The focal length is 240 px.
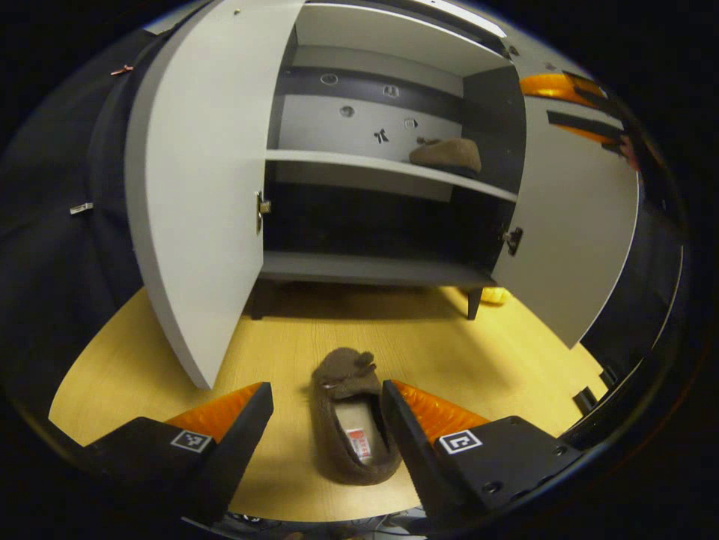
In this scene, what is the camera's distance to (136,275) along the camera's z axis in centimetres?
65.2

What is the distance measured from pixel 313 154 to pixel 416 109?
0.447 metres

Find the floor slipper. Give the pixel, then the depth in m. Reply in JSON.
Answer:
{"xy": [352, 420], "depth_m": 0.223}

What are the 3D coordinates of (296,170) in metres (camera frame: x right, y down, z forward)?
(-0.158, -0.298, 0.563)

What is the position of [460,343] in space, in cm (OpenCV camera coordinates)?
(20.7, 16.4, 43.2)

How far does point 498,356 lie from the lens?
1.324 ft

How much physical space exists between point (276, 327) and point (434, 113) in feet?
2.406

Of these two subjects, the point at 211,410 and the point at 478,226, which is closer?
the point at 211,410

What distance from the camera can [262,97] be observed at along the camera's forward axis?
21.4 centimetres

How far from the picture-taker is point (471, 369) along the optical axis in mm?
368

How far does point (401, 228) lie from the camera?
2.239 feet

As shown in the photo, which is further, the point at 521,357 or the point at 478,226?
the point at 478,226

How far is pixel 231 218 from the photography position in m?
0.213

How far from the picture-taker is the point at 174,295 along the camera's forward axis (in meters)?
0.121

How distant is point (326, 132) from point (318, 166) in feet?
0.357

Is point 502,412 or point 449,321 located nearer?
point 502,412

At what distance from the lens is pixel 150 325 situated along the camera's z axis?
1.043 feet

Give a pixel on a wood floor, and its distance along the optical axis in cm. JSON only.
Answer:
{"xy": [449, 352], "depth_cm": 40.5}

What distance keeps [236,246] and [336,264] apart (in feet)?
0.673
